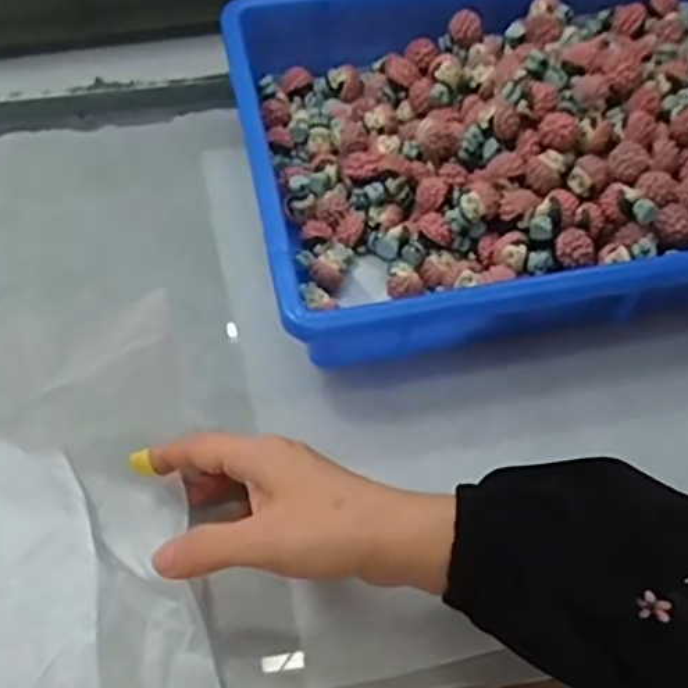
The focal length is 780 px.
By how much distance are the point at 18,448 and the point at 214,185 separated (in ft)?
0.697

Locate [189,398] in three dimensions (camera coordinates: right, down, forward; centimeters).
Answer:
(-8.4, 3.1, 42.2)

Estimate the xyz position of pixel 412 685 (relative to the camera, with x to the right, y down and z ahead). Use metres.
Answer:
(0.032, 0.161, 0.347)

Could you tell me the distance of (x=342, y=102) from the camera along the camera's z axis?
0.531 meters

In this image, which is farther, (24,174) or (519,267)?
(24,174)

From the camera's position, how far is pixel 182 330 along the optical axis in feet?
1.464

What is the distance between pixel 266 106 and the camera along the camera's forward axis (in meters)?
0.506

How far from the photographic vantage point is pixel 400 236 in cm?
45.5

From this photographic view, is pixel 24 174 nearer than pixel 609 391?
No

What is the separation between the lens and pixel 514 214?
424 mm

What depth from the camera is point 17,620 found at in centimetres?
32.2

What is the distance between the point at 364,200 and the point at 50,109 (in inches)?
9.16

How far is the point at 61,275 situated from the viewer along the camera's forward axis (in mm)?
471

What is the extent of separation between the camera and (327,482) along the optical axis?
12.38 inches

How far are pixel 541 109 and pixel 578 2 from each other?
0.491 feet

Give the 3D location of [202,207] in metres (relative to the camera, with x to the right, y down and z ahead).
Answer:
(-0.088, -0.081, 0.497)

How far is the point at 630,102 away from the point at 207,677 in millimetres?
370

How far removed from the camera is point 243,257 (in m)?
0.468

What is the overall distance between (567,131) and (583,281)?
0.278ft

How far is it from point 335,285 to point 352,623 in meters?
0.189
